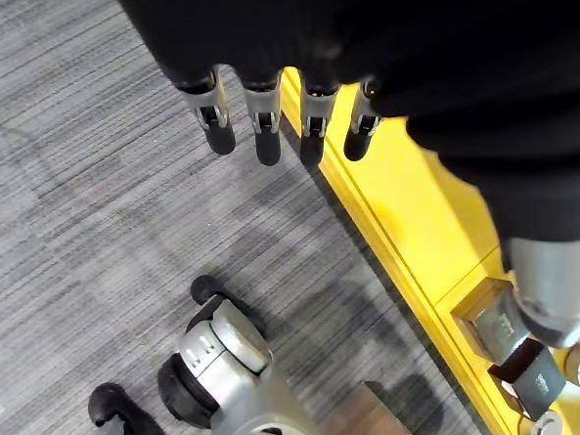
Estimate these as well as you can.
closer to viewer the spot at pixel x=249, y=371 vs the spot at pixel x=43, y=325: the spot at pixel x=249, y=371
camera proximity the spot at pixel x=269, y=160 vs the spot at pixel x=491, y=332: the spot at pixel x=269, y=160
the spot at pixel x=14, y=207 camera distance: 0.527 m
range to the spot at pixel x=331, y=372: 0.638 m
